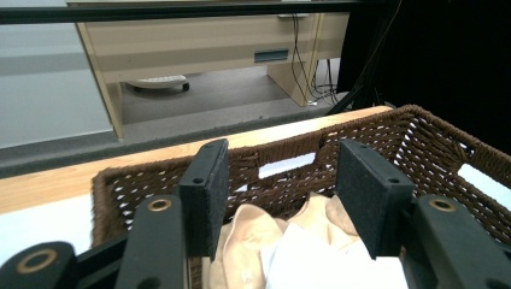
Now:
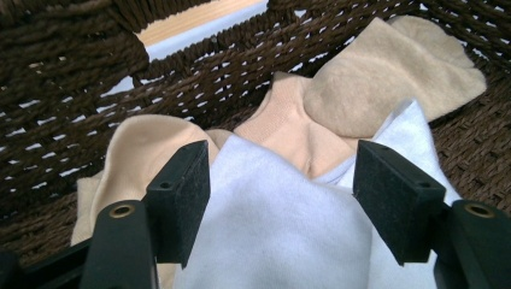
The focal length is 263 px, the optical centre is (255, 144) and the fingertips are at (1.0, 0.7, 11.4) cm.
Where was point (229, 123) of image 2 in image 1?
[282, 216]
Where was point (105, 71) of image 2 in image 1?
[240, 181]
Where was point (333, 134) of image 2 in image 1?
[342, 231]
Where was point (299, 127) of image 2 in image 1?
[323, 224]
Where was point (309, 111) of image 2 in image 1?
[329, 216]
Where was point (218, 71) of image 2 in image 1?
[285, 188]
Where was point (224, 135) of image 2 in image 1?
[282, 222]
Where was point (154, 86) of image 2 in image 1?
[256, 191]
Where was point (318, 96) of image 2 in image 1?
[334, 209]
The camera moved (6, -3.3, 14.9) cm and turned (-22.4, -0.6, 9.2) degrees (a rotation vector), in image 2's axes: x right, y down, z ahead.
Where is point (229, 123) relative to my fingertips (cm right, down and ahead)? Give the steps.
In image 1: (282, 216)
Lens distortion: small
With the camera's turn undone = (282, 216) rotated by (22.4, 0.6, -9.2) degrees = (287, 106)
Parallax in x = 287 - 229 = 58 px
Pixels from centre = 287 - 255 = 32 px
Depth = (focal length · move right - pixels from centre · move ahead) / parallax = (263 · 6 - 32 · 14.9) / 58 = (1578 - 476.8) / 58 = 1101.2 / 58 = 19.0 cm
Right of the camera = (x - centre x) · depth / focal length = (229 - 255) · 19.0 / 263 = -1.9 cm
Down from the camera = (y - centre y) · depth / focal length = (123 - 144) · 19.0 / 263 = -1.5 cm
Offset = (right, down, depth) - fingertips = (-1.9, -1.5, 19.0) - (1.0, 0.7, 11.4) = (-2.9, -2.2, 7.6) cm
If I closed now, would that point be between the fingertips? no
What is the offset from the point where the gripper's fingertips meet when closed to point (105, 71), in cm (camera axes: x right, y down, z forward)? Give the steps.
In image 1: (240, 181)
Lens distortion: small
With the camera's turn undone = (240, 181) rotated by (22.4, 0.6, -9.2) degrees = (240, 79)
Parallax in x = 240 - 105 = 135 px
Pixels from centre = 240 - 255 = -15 px
Depth = (focal length · move right - pixels from centre · move ahead) / parallax = (263 · 6 - (-15) · 14.9) / 135 = (1578 - (-223.5)) / 135 = 1801.5 / 135 = 13.3 cm
Right of the camera = (x - centre x) · depth / focal length = (105 - 255) · 13.3 / 263 = -7.6 cm
Down from the camera = (y - centre y) · depth / focal length = (71 - 144) · 13.3 / 263 = -3.7 cm
Offset = (right, down, depth) - fingertips = (-7.6, -3.7, 13.3) - (1.0, 0.7, 11.4) = (-8.6, -4.4, 1.9) cm
If I closed now, would that point be between the fingertips? no
